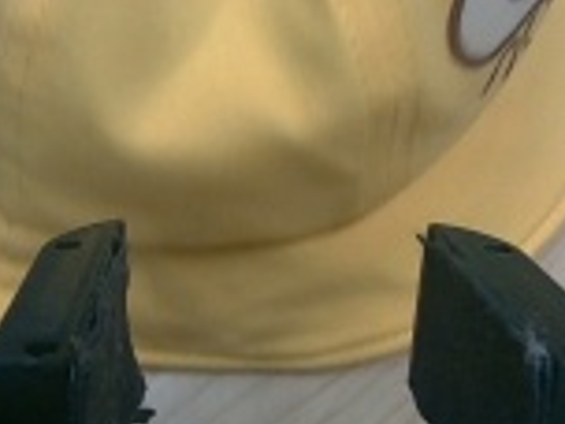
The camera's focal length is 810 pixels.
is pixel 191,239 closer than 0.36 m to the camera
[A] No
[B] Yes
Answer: [B]
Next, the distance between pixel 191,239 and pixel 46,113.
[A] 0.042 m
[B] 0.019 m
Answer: [A]
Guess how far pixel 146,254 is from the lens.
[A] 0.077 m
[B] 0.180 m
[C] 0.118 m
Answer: [B]
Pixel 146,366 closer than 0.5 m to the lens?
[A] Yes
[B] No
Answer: [A]
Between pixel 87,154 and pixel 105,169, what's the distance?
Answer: 0.005 m
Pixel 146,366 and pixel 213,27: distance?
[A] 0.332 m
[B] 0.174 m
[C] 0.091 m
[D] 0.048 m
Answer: [C]
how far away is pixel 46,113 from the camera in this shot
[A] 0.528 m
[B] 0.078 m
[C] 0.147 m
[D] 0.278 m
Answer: [C]
